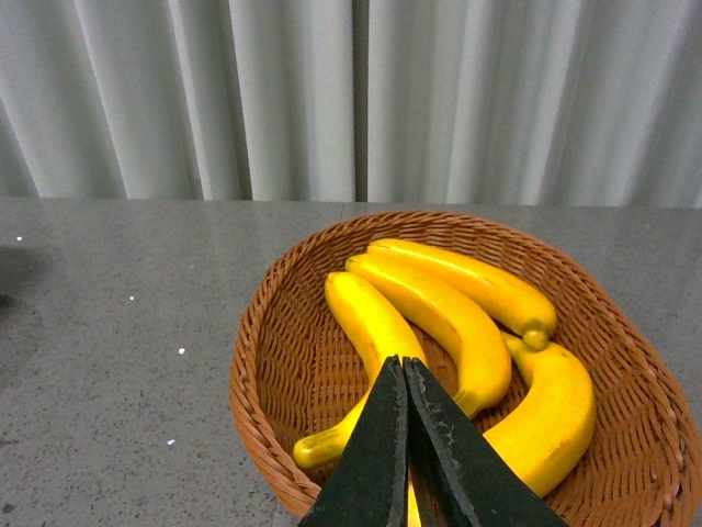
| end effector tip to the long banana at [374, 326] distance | 22.3 cm. |
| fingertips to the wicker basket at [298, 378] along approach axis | 16.0 cm. |
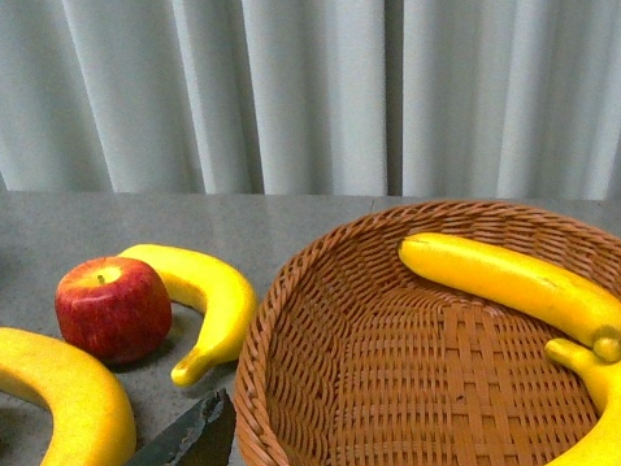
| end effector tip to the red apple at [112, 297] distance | 29.7 cm. |
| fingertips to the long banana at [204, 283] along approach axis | 25.9 cm. |
